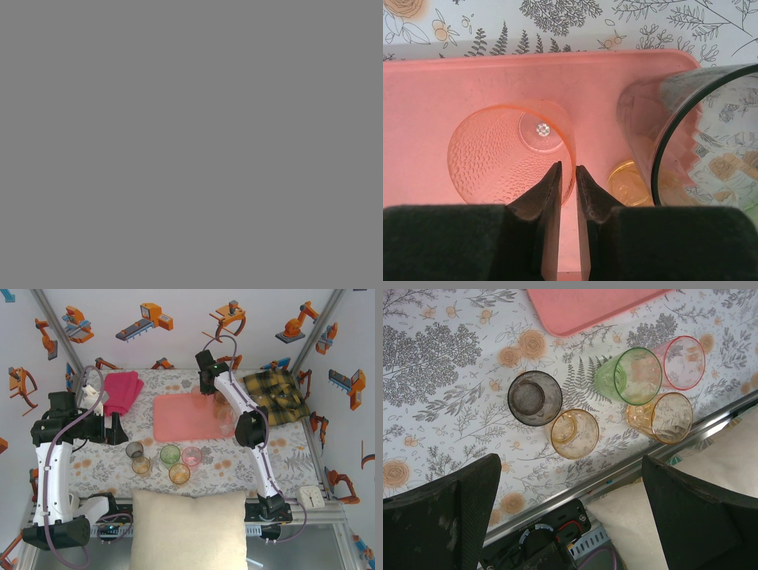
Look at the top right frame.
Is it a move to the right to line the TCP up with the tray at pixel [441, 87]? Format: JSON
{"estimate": false}

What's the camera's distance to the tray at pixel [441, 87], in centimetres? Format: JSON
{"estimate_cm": 21.7}

